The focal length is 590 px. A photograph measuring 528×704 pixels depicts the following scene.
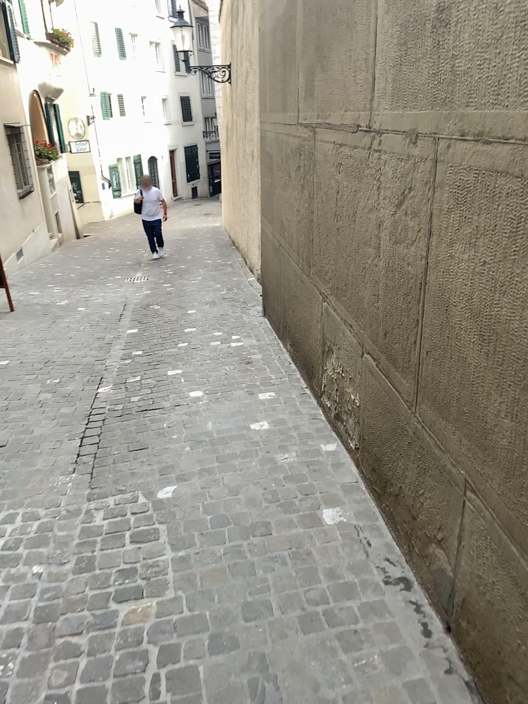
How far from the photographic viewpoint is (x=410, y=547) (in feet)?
7.09

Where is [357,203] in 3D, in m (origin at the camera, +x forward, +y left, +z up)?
(2.49, -0.40, 0.60)

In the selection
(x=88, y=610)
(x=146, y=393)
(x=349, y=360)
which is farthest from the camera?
(x=146, y=393)

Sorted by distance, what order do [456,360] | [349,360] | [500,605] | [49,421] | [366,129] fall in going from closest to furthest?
[500,605]
[456,360]
[366,129]
[349,360]
[49,421]

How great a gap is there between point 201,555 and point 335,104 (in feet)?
6.73

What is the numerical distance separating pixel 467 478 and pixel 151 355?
354cm

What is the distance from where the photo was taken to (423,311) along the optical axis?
6.11ft

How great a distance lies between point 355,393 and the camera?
9.14 feet

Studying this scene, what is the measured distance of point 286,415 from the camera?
3.52 meters

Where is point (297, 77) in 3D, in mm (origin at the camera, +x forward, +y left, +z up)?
(3604, -210, 1645)

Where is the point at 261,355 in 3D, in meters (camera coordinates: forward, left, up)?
(4.64, 0.01, -0.08)

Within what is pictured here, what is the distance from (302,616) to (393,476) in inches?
25.0

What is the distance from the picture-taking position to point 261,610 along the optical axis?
6.56ft

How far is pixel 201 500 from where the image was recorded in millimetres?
2691

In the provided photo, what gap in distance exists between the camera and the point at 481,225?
4.70 ft

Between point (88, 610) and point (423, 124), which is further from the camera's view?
point (88, 610)

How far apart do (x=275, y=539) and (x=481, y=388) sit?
1.21 m

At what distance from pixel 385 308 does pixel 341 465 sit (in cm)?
98

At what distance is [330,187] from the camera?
2928 millimetres

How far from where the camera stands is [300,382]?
4.04 m

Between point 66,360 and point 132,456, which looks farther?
point 66,360

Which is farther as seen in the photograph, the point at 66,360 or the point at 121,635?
the point at 66,360

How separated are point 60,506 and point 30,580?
1.70 feet
